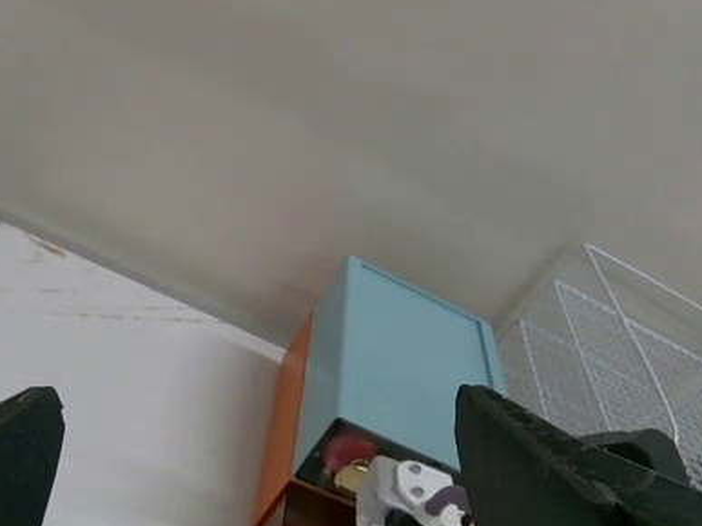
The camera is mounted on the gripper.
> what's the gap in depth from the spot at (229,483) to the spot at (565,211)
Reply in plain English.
By about 14.1 cm.
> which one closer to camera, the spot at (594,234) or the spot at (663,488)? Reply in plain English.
Going with the spot at (663,488).
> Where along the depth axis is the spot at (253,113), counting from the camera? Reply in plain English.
Maybe 67.3 cm.
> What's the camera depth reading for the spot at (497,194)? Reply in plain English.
It's roughly 70.6 cm from the lens.
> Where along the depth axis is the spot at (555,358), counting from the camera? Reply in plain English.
68.0 cm from the camera.
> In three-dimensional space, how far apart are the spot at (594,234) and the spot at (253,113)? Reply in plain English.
About 35.2 cm, straight-line.
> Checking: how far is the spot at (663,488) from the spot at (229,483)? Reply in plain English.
Just about 52.5 cm.
